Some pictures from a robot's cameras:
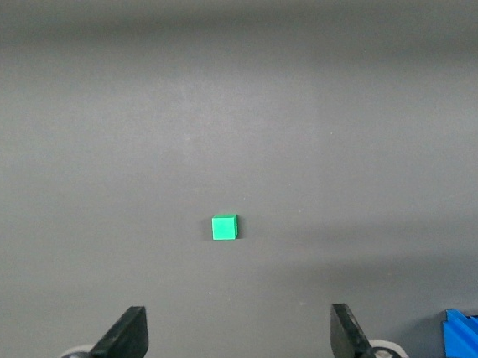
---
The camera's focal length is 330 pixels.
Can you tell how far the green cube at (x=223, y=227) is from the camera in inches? 20.8
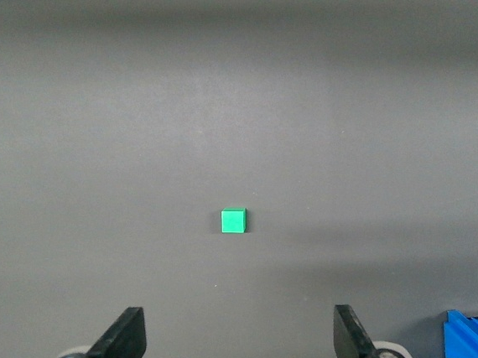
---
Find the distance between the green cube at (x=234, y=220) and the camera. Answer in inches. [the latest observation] 21.0
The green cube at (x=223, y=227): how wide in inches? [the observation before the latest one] 1.7
